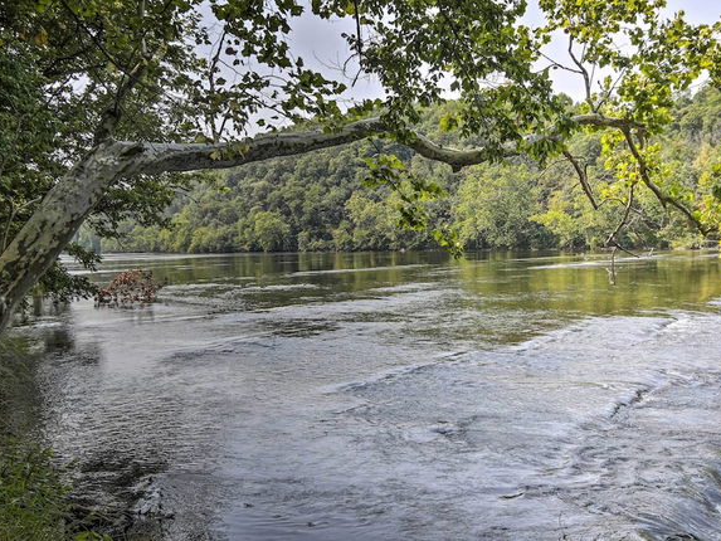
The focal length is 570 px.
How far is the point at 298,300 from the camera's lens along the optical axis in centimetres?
2981

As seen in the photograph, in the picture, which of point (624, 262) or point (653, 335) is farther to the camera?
point (624, 262)

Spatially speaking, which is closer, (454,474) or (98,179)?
(98,179)

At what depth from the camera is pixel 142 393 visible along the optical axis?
40.9ft

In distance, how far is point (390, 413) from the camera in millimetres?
10657

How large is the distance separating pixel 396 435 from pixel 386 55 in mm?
6248

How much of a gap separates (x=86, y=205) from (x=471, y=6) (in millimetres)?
3562

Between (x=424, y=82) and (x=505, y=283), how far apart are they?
100 feet

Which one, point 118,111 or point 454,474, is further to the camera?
point 454,474

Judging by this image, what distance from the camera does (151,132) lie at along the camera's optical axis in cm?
1310

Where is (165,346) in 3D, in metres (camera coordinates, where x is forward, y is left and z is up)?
(17.96, 6.04, -2.37)

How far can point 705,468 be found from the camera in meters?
7.40

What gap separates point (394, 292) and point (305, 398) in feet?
67.5

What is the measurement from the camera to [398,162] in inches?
198

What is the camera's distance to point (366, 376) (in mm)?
13516

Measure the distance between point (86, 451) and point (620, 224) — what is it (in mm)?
8166

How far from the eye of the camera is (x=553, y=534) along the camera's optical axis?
237 inches

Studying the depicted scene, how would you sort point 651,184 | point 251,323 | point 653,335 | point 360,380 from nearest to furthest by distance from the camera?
point 651,184
point 360,380
point 653,335
point 251,323

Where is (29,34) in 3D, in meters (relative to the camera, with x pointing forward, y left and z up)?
(9.80, 5.54, 3.96)

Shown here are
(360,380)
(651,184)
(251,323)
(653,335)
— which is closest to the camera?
(651,184)

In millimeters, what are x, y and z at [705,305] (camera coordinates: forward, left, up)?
(22805, -14244, -1427)

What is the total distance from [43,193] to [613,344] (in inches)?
615

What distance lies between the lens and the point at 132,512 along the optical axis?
6.67 metres
